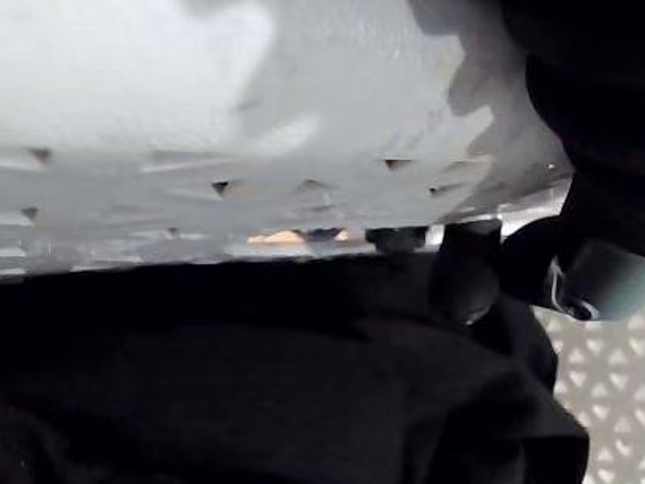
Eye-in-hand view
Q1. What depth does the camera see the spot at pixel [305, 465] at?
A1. 11.4 cm

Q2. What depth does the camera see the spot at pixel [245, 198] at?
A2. 8.9 cm

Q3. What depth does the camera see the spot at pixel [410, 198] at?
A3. 9.8 cm

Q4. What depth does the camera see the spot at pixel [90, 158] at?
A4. 6.8 cm

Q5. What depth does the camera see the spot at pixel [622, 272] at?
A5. 7.5 cm

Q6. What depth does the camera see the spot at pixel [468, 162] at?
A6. 8.6 cm

